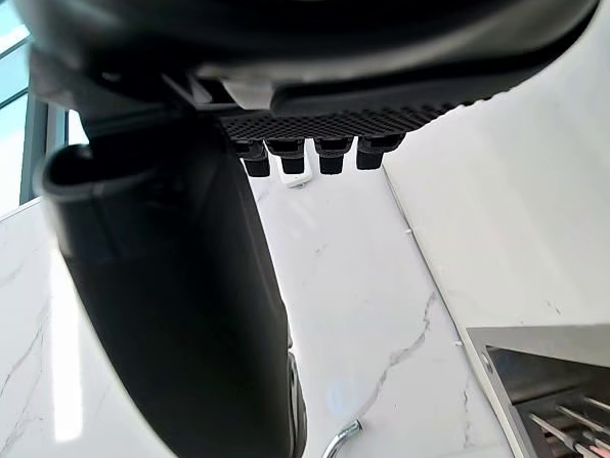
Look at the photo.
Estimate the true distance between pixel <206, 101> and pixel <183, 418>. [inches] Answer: It's about 2.4 in.
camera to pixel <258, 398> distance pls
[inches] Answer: Maybe 2.6 in.
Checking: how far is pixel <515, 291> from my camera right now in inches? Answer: It's 10.5 in away.
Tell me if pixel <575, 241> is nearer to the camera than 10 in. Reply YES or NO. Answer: YES
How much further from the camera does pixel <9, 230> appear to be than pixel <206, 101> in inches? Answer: Estimated 32.6 in.
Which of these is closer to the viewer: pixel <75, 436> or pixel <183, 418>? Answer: Pixel <183, 418> is closer.
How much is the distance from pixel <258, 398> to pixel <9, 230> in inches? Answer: approx 46.2 in
